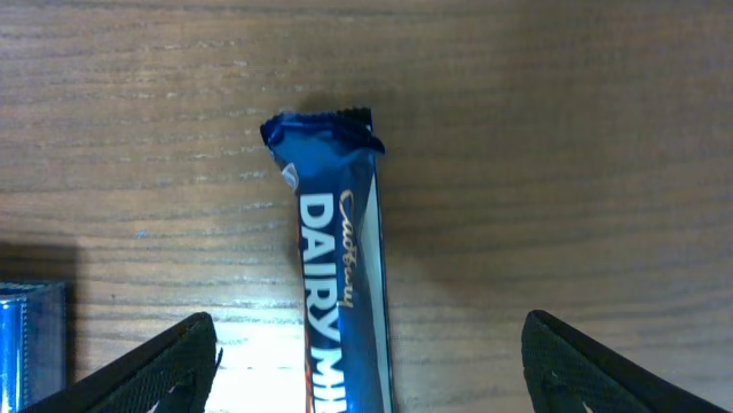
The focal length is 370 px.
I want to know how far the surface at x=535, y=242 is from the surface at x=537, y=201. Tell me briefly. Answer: Best guess: 1.4 centimetres.
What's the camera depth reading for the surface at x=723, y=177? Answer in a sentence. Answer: The camera is 12.3 centimetres from the surface at x=723, y=177.
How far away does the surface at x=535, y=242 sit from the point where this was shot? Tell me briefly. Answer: Maybe 12.7 centimetres.
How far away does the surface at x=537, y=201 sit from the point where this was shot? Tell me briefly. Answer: Maybe 12.6 centimetres.
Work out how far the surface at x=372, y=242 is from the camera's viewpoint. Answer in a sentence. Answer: The camera is 11.4 centimetres from the surface at x=372, y=242.
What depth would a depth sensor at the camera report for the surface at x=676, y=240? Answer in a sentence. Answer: The camera is 12.4 centimetres from the surface at x=676, y=240.
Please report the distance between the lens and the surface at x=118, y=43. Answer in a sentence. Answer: I'd estimate 13.3 centimetres.
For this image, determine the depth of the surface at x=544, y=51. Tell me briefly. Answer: 12.5 centimetres.
